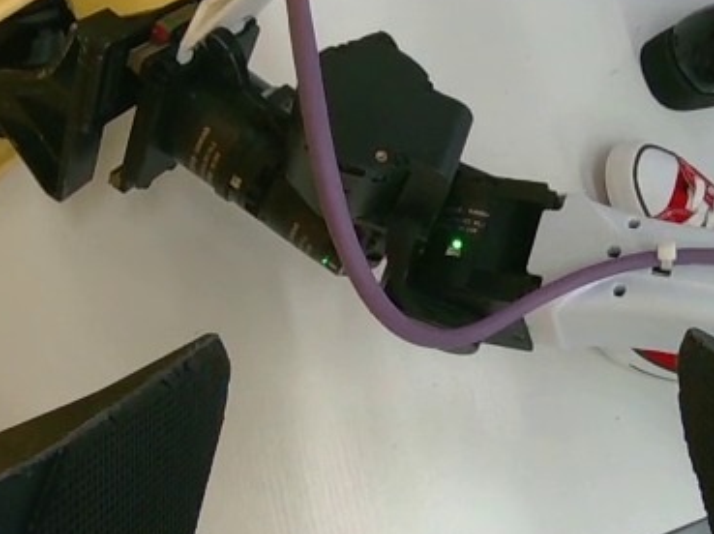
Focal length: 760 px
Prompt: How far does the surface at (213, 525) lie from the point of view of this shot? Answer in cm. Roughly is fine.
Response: 44 cm

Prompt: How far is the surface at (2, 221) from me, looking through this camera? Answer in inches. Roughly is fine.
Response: 17 in

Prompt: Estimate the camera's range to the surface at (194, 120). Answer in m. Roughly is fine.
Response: 0.35 m

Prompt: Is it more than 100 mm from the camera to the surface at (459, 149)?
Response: Yes

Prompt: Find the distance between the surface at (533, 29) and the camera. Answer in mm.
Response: 611 mm

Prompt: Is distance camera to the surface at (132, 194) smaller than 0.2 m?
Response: No

